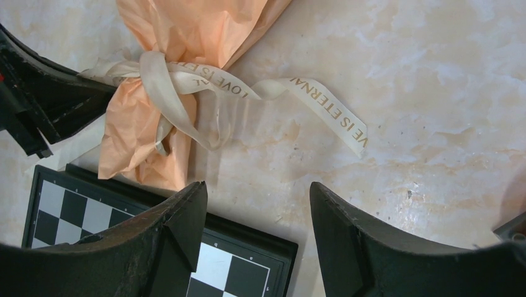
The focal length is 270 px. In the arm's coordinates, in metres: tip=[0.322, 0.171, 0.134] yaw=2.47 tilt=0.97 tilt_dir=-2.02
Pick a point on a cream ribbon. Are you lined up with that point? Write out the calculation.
Cream ribbon: at (170, 78)
Spot straight below the gripper: (295, 179)
Error right in the picture ≈ -0.097 m
Error up in the picture ≈ 0.088 m
Picture right, in the arm's axes = (cos(yaw), sin(yaw)) = (cos(2.47), sin(2.47)) = (-0.783, 0.622)
Picture up, in the arm's axes = (-sin(yaw), cos(yaw)) = (-0.622, -0.783)
Move = error right * picture right + error up * picture up = -0.097 * (-0.783, 0.622) + 0.088 * (-0.622, -0.783) = (0.021, -0.129) m
Target = tip + move = (0.322, 0.171) + (0.021, -0.129) = (0.343, 0.042) m
Length of the move = sqrt(0.021^2 + (-0.129)^2) = 0.131 m
Lined up (within 0.02 m)? 0.131 >= 0.02, so no
